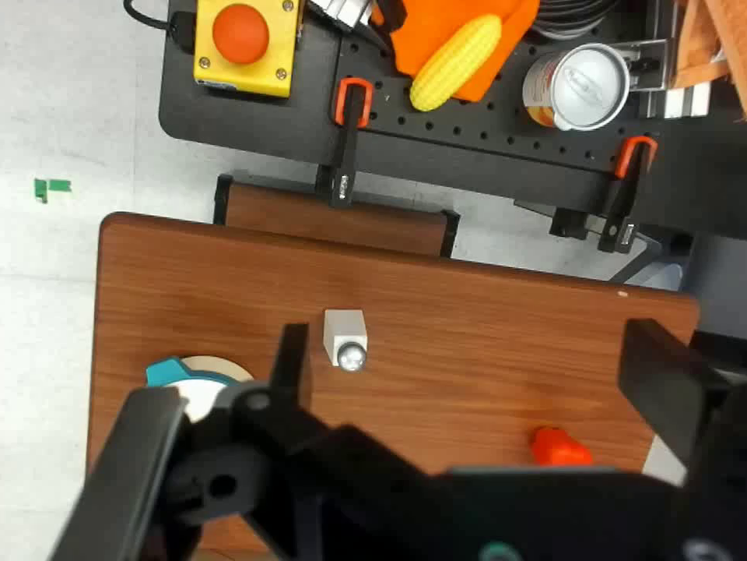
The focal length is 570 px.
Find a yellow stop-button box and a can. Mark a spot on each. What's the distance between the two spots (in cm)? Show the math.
Yellow stop-button box: pixel (250, 67), depth ≈ 42.1 cm
Can: pixel (580, 85), depth ≈ 44.5 cm
Gap across the image ≈ 25.3 cm
Depth gap = 44.5 − 42.1 = 2.4 cm
Distance = √(gap across the image² + depth gap²) = √(25.3² + 2.4²) = 25.4 cm
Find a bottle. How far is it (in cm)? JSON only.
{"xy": [342, 336], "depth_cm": 49.6}
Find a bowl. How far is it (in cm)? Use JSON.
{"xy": [199, 379], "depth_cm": 49.3}
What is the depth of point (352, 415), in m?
0.580
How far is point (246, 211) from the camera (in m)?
1.148
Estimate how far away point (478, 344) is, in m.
0.575
